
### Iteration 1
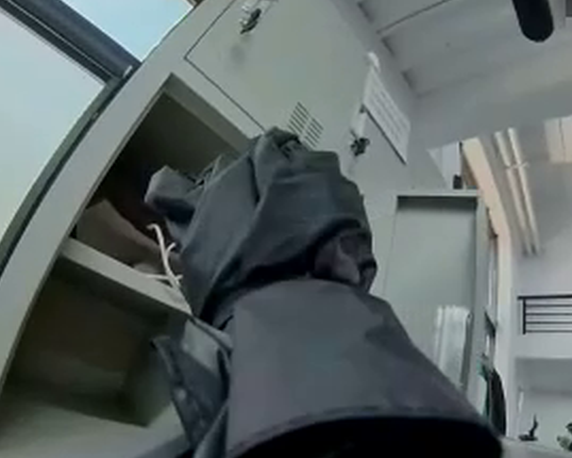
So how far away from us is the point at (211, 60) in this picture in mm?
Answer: 398 millimetres.
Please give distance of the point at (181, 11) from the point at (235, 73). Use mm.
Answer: 1268 millimetres.
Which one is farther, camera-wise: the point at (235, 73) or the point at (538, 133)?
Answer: The point at (538, 133).
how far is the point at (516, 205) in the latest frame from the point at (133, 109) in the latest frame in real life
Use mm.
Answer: 6683 millimetres.
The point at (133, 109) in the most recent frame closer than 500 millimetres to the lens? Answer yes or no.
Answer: Yes.

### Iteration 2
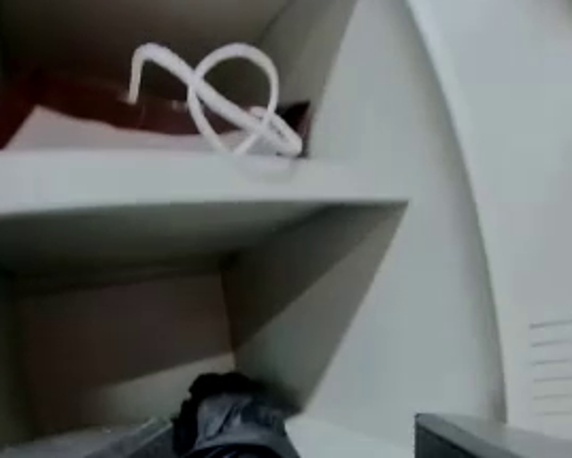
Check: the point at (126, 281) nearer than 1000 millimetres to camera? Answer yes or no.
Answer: Yes.
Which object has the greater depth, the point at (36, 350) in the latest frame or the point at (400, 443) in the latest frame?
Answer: The point at (36, 350) in the latest frame.
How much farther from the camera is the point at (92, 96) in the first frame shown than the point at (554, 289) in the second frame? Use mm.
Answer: 869 millimetres.
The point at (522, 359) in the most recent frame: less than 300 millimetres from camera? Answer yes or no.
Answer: Yes.
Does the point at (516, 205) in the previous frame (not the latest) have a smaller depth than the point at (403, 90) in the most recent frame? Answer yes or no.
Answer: No.
